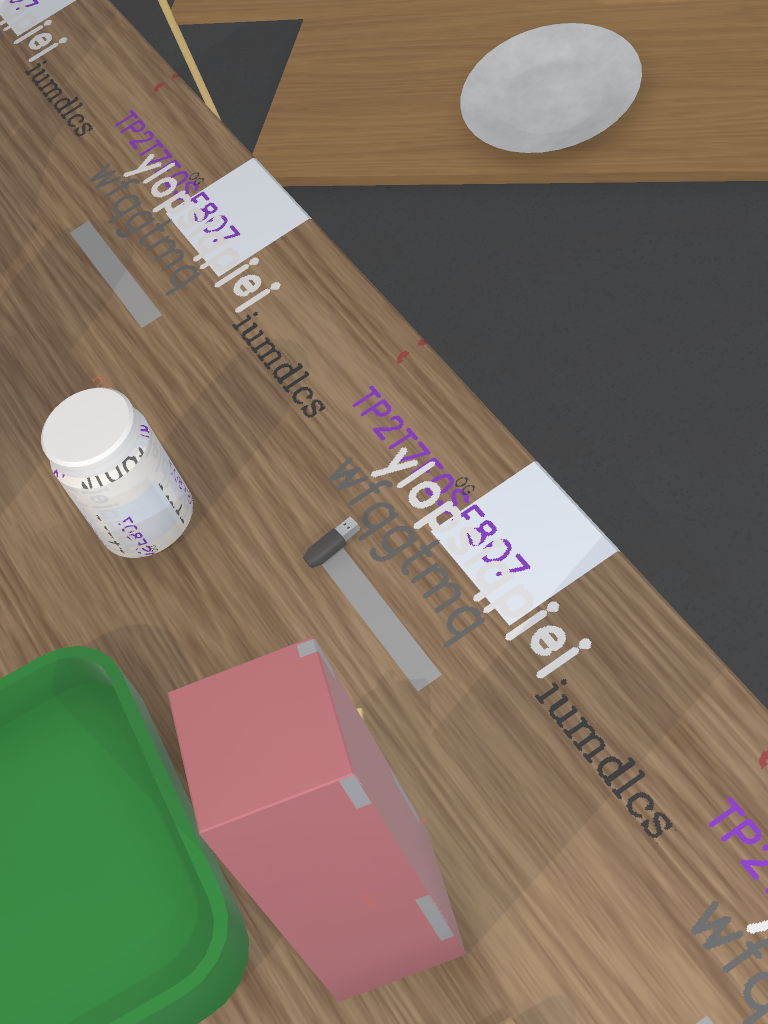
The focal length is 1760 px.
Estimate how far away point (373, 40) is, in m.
2.330
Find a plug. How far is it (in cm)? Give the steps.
Pixel: (330, 543)
Edges: (307, 562), (356, 523)
Size in the image = √((356 − 307)² + (562 − 523)²) = 63 px
Physical size ≈ 3.7 cm
Depth = focal length × physical size ÷ size in the image = 1760 × 3.7 ÷ 63 = 103.4 cm
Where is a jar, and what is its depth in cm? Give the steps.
Pixel: (117, 472)
Edges: (67, 398), (166, 547)
Size in the image = √((166 − 67)² + (547 − 398)²) = 179 px
Physical size ≈ 10.8 cm
Depth = focal length × physical size ÷ size in the image = 1760 × 10.8 ÷ 179 = 106.2 cm
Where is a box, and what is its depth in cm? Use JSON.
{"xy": [314, 819], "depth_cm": 72.7}
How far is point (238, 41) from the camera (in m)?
2.431
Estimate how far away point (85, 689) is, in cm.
101.6
